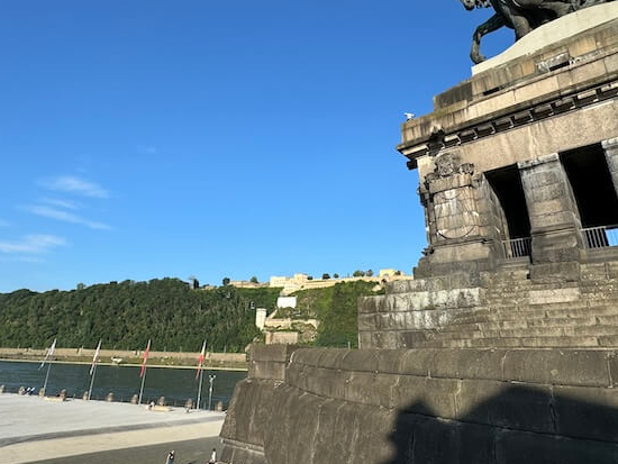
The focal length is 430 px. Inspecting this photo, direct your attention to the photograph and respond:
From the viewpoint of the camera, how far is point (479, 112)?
13836 millimetres

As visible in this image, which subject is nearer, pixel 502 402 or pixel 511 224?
pixel 502 402

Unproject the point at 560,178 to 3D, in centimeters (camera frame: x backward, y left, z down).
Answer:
(-1234, -734, -164)

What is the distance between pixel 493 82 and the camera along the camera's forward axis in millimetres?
14641

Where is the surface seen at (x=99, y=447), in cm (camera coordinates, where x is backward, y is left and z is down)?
(-2429, 1128, 1143)

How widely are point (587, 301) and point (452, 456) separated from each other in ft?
23.3

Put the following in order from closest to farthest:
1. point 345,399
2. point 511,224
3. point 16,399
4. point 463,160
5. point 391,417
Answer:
point 391,417 < point 345,399 < point 463,160 < point 511,224 < point 16,399

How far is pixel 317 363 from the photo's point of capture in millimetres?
7040

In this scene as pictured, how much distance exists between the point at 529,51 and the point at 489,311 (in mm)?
10067

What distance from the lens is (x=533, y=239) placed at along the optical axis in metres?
12.5

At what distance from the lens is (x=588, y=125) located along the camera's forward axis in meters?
12.0

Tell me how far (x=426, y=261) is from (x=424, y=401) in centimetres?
970

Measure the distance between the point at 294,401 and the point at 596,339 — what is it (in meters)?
5.51

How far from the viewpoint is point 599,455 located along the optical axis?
3.16m

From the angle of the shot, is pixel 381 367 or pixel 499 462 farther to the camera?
pixel 381 367

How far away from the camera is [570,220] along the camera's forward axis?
12.0 m

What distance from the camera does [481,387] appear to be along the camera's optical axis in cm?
410

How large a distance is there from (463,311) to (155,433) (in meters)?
24.9

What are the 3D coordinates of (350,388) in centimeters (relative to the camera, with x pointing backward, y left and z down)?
(-575, -53, 198)

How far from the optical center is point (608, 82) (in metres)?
11.5

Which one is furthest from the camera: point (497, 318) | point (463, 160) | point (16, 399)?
point (16, 399)

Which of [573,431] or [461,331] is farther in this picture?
[461,331]

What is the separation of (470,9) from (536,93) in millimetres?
7954
